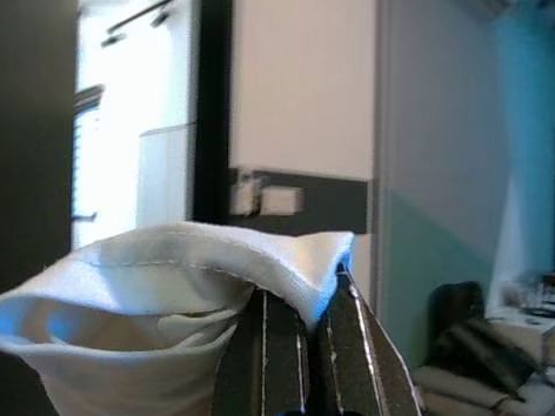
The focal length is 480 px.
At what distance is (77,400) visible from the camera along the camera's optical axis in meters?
0.104

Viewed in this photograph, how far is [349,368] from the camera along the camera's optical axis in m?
0.072

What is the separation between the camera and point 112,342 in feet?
0.340

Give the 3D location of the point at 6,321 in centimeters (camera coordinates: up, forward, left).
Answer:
(-2.4, 9.9, 5.7)

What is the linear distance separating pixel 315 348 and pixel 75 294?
50 millimetres

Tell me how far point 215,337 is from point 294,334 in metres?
0.023

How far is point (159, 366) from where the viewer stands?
0.311 feet

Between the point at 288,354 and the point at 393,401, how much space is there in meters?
0.016

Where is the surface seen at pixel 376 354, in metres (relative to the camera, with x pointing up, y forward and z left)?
(-0.023, 0.075, -0.016)

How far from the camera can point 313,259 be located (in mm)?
90

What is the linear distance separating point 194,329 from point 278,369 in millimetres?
29

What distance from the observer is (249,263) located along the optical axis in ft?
0.282

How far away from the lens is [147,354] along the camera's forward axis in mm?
94

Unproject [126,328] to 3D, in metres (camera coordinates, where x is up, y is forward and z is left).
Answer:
(-0.026, 0.103, 0.032)

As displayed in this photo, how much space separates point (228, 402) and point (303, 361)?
1.3 cm

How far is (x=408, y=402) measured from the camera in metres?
0.070

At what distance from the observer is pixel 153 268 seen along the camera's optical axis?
9.8 centimetres
